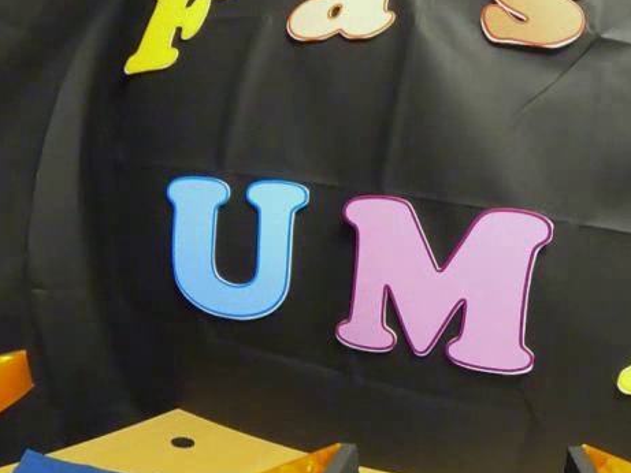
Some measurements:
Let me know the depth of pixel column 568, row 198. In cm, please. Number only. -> 62.7
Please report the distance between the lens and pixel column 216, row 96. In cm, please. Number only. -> 89.3
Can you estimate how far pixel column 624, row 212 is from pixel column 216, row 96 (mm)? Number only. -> 841
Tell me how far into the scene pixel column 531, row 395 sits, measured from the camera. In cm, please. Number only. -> 64.6
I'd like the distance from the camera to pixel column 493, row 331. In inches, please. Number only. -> 26.3
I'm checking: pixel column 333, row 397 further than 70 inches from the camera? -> No
